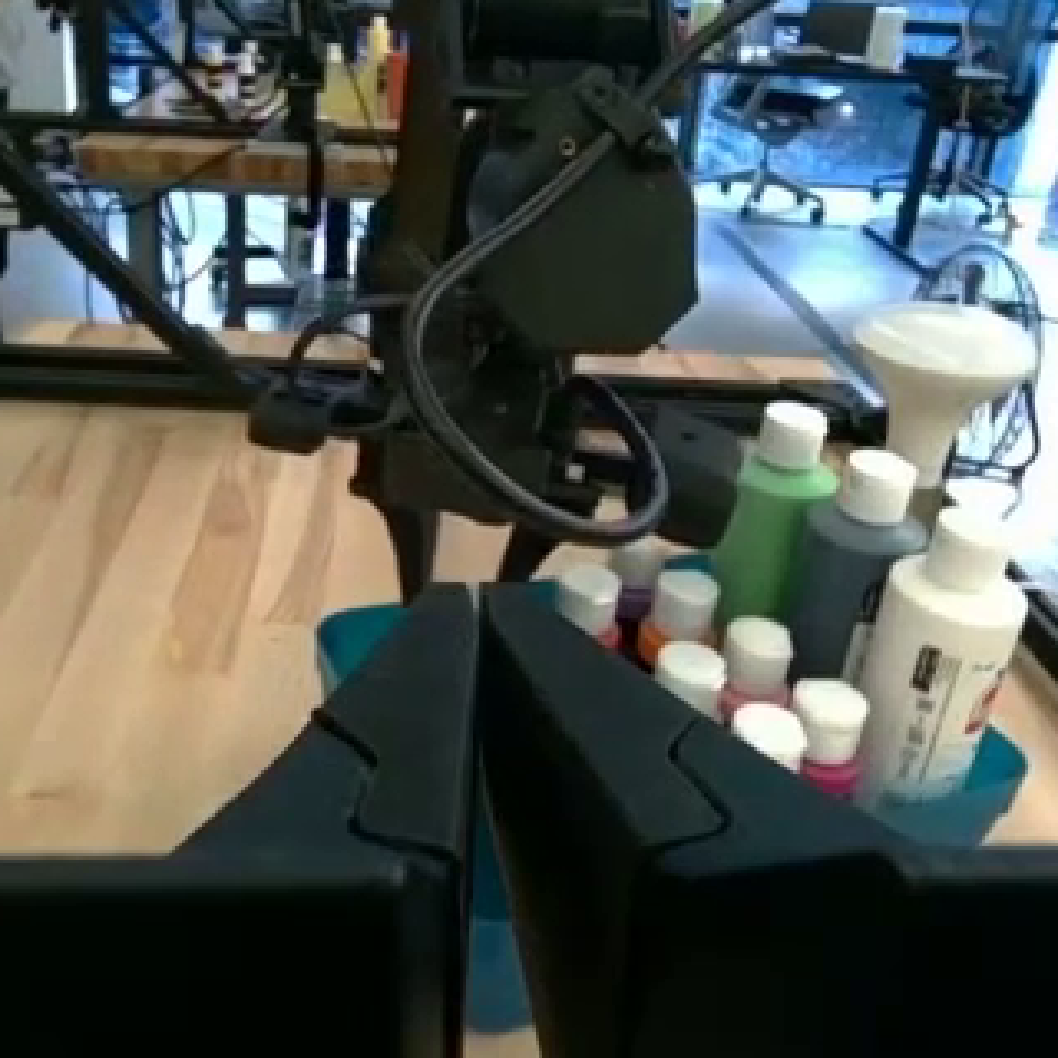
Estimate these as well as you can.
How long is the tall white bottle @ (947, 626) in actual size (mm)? around 114 millimeters
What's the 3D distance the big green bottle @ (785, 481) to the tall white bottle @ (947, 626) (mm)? roughly 105 millimeters
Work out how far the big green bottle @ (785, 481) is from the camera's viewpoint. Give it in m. The camera is 0.479 meters from the big green bottle @ (785, 481).
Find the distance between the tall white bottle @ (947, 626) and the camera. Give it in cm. About 39.3 centimeters from the camera.
